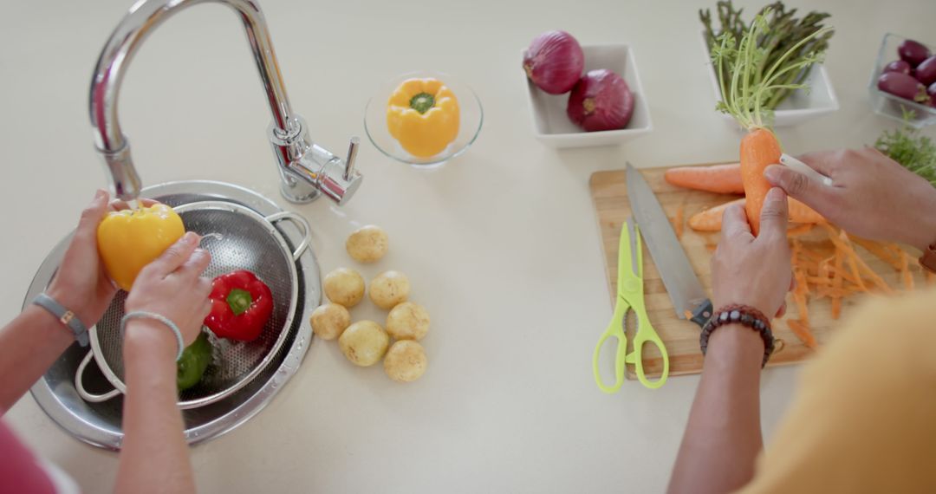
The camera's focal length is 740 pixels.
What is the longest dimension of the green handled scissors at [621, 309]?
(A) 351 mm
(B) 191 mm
(B)
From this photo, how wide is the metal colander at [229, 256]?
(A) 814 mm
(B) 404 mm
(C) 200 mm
(C)
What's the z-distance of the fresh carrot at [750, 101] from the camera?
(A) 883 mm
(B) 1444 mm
(A)
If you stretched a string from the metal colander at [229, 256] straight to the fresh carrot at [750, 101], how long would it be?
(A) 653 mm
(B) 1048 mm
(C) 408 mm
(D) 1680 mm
(A)
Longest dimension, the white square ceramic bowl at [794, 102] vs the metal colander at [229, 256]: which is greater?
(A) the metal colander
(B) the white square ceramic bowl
(A)
